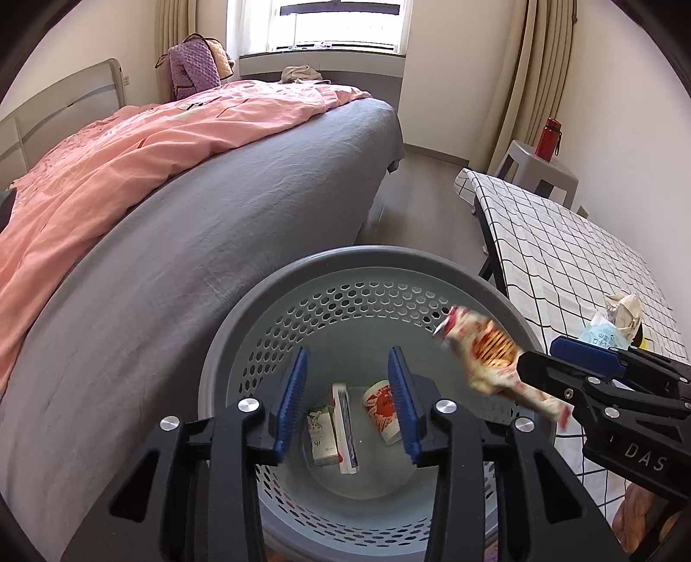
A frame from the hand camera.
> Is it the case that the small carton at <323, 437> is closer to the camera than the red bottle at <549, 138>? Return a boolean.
True
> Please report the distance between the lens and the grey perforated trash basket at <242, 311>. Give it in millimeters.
About 187 mm
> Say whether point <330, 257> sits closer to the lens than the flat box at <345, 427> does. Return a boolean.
True
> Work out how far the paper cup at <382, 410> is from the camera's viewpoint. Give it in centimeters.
About 34.3 cm
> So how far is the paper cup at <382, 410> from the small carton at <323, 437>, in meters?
About 0.093 m
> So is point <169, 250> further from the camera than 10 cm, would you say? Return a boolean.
True
